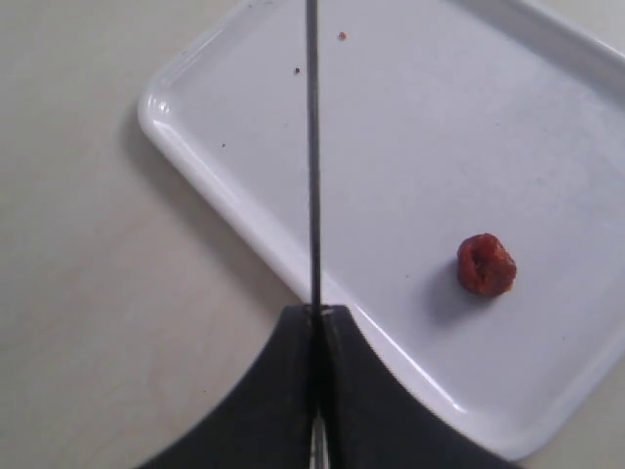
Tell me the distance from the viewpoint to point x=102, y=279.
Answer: 9.7 inches
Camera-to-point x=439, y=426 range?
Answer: 2.7 inches
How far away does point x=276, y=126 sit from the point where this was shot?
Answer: 10.3 inches
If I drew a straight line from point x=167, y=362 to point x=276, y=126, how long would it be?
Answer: 5.2 inches
